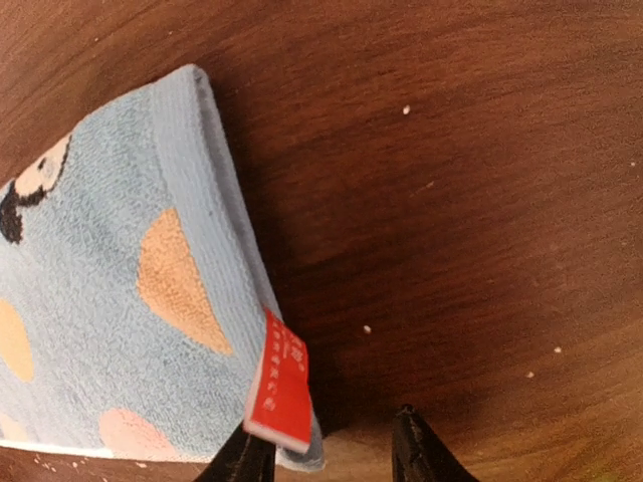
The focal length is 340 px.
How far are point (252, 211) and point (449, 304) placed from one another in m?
0.06

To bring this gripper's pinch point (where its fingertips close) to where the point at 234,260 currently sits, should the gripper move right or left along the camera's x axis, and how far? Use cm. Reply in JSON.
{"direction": "left", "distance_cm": 2.4}

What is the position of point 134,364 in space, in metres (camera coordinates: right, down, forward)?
(-0.064, 0.042, 0.096)

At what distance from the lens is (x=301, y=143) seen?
0.09 metres

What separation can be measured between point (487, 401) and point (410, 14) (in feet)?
0.38

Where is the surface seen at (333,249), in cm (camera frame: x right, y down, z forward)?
(0.2, 0.3, 9.0)

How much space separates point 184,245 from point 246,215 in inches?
0.72

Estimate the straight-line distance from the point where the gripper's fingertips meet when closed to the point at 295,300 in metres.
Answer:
0.04

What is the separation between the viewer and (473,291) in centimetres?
8.7

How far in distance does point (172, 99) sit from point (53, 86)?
7.7cm

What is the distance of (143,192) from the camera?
0.08 metres

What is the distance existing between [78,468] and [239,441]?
0.16m

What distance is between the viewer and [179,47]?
0.286 ft

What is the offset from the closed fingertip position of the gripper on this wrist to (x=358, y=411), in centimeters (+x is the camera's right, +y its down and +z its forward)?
(0.8, -0.1, 0.5)

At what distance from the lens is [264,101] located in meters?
0.09

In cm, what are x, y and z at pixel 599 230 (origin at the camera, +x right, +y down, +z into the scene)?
(8.0, -0.2, 7.8)

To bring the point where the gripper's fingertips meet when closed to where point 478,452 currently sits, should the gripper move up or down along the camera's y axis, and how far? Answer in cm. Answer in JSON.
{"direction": "down", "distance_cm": 1.9}

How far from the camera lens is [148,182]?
0.262 ft

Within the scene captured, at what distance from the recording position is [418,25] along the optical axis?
78 mm

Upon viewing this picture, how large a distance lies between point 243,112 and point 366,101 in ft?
0.11

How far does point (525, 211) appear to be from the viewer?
81mm

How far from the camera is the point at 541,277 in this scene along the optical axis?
83 millimetres
